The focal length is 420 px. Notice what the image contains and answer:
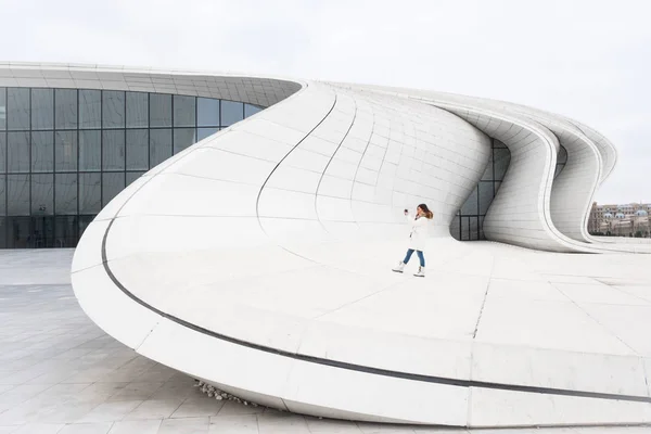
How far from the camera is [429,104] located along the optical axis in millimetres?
20266

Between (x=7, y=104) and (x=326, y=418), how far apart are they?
30521 mm

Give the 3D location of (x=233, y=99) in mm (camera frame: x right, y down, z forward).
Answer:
(-5523, -7092, 25219)

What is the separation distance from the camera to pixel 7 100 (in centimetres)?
2575

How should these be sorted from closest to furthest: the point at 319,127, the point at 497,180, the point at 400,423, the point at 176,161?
the point at 400,423
the point at 176,161
the point at 319,127
the point at 497,180

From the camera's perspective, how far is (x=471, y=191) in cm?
2216

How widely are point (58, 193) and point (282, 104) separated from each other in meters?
20.2

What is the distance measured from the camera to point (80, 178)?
25.5 meters

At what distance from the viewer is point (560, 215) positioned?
21500 millimetres

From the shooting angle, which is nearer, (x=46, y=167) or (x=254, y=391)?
(x=254, y=391)

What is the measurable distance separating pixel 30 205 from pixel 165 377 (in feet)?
83.4

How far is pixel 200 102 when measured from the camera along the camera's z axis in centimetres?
2572

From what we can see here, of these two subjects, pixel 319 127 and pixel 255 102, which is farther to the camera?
pixel 255 102

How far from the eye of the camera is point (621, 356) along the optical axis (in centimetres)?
408

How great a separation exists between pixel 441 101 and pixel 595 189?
27.7 ft

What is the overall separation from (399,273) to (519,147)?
16238 mm

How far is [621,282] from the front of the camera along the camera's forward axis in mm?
7906

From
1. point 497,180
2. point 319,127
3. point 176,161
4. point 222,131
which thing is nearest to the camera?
point 176,161

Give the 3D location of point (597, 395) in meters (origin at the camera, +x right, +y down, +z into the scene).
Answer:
(2.60, 1.70, 4.00)

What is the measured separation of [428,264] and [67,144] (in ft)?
82.8

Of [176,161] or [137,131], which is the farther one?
[137,131]

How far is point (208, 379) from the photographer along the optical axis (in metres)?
4.19

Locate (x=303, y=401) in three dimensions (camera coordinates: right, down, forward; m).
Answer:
(-0.21, 1.76, 3.97)
